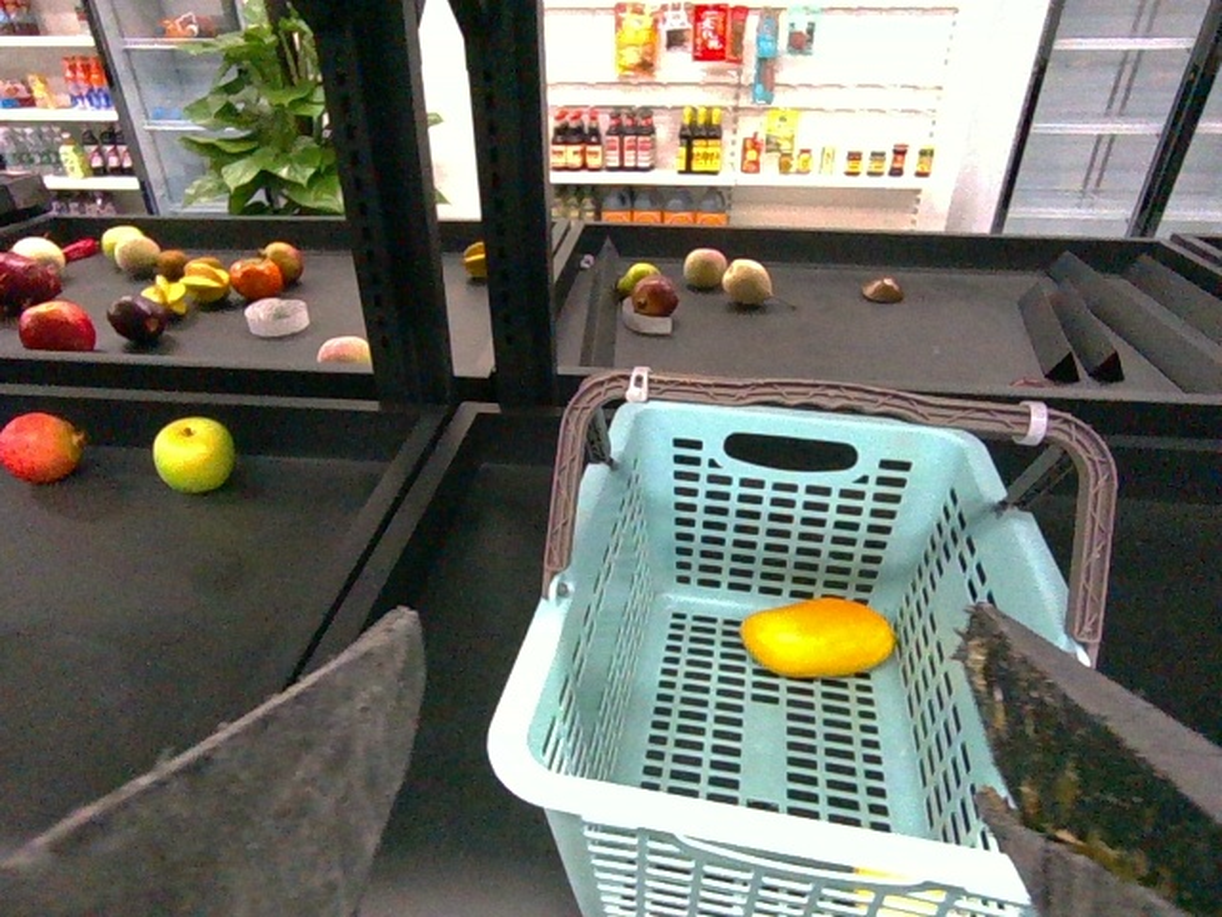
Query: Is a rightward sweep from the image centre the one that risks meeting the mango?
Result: Yes
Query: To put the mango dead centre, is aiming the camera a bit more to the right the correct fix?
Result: Yes
